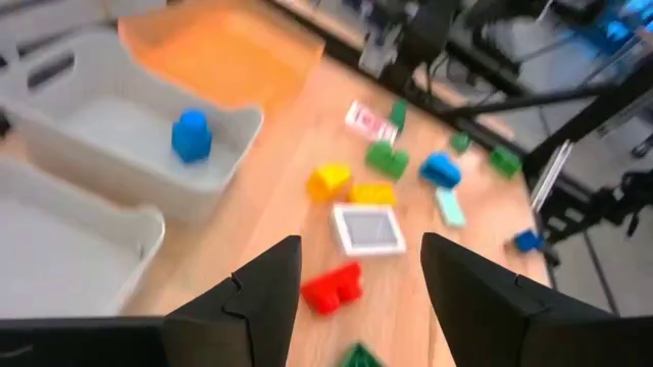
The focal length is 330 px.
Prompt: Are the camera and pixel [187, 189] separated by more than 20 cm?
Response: Yes.

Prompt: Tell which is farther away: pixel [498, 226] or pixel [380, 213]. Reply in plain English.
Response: Given pixel [498, 226] and pixel [380, 213], the farther one from the lens is pixel [498, 226].

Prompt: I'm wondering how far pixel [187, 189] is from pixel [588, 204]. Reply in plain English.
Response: A straight line from pixel [588, 204] to pixel [187, 189] would be 85.2 cm long.

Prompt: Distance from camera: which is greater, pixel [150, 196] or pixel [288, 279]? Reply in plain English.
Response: Of the pair pixel [150, 196] and pixel [288, 279], the one farther out is pixel [150, 196].

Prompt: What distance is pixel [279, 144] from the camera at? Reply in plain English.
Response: Relative to the camera, pixel [279, 144] sits at a depth of 46.2 cm.

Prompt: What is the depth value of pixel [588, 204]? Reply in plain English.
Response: The depth of pixel [588, 204] is 74.6 cm.

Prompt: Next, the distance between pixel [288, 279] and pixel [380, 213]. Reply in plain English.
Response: The straight-line distance between pixel [288, 279] and pixel [380, 213] is 36.4 cm.

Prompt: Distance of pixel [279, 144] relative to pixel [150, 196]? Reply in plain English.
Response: As the crow flies, pixel [150, 196] to pixel [279, 144] is 20.0 cm.

